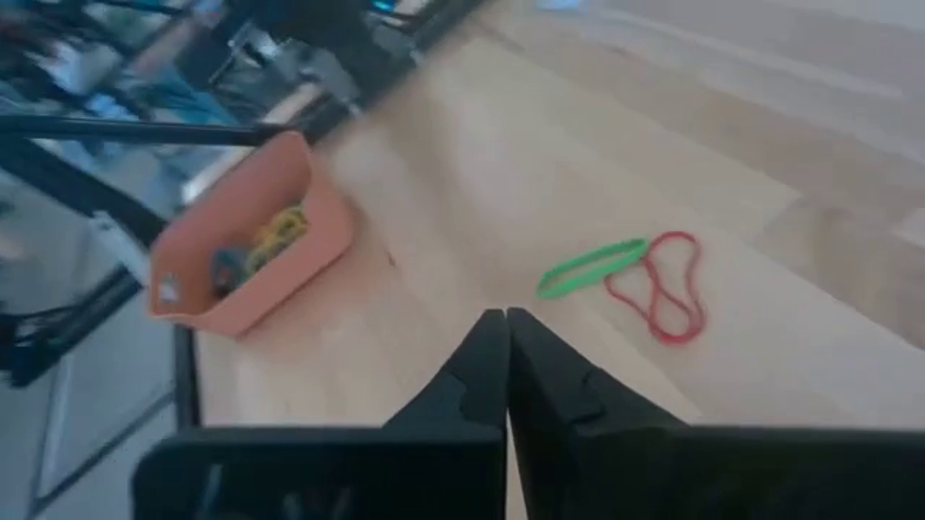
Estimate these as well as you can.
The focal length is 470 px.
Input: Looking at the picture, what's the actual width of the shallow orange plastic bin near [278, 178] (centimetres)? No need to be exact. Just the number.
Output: 20
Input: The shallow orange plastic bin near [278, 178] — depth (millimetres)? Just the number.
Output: 517
